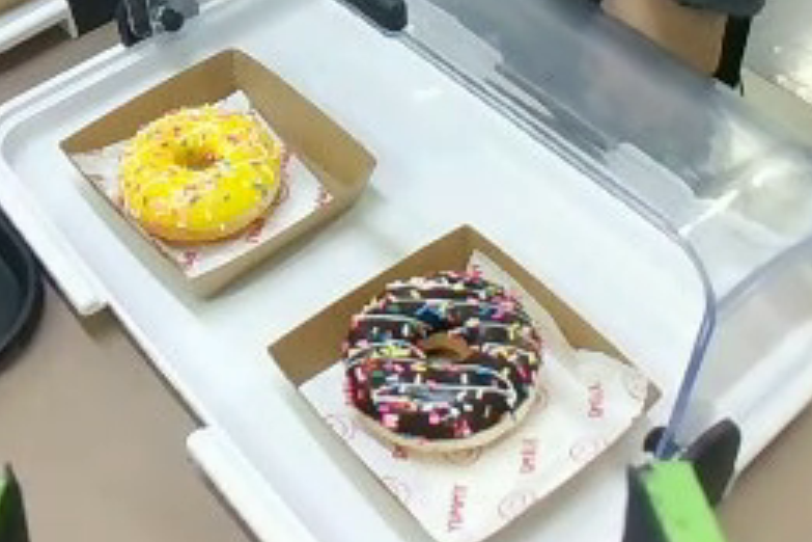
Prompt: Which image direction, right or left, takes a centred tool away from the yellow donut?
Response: right

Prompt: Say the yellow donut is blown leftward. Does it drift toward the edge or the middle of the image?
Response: the edge

